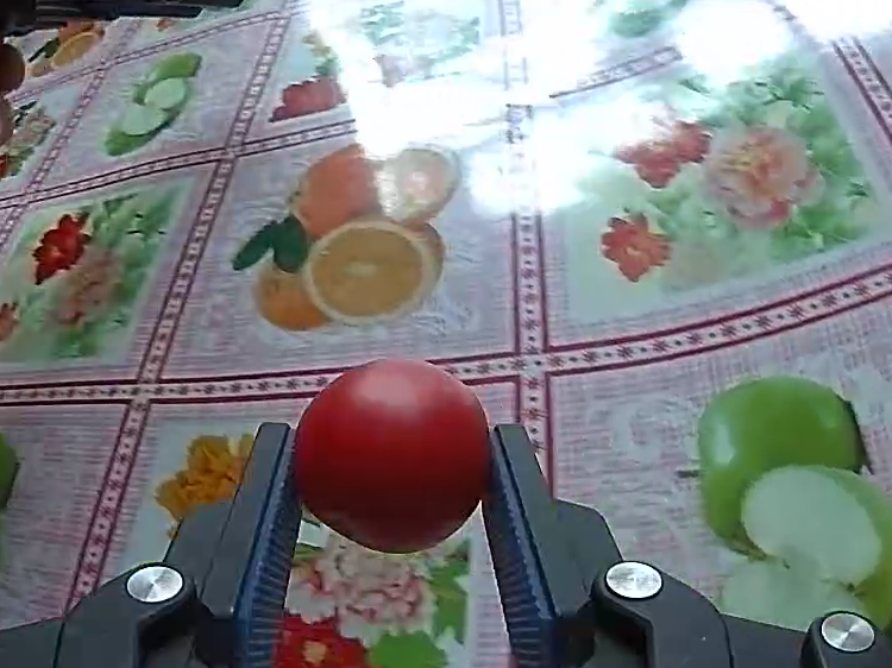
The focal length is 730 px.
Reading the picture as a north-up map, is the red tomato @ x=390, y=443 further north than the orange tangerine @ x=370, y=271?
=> no
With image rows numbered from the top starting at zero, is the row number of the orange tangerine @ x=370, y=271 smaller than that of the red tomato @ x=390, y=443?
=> yes
